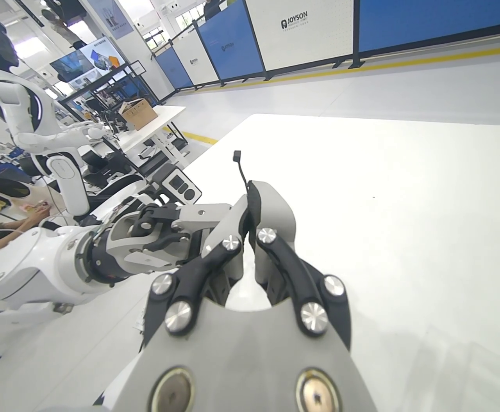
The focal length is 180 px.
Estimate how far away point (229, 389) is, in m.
0.046
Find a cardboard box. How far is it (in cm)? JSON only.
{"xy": [138, 112], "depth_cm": 141.6}
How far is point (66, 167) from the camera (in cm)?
97.9
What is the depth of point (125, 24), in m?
3.461
